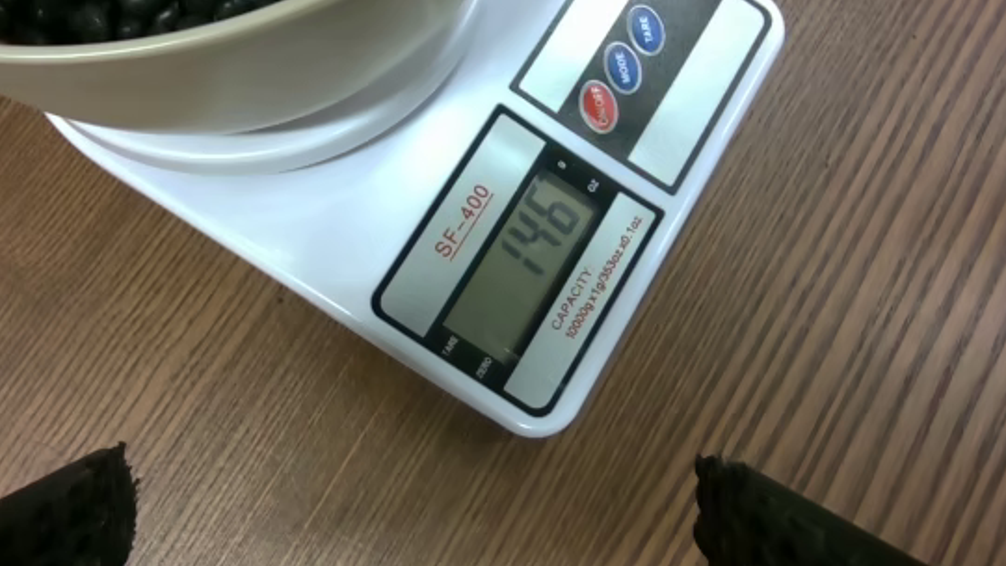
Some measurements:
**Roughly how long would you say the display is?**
0.051m

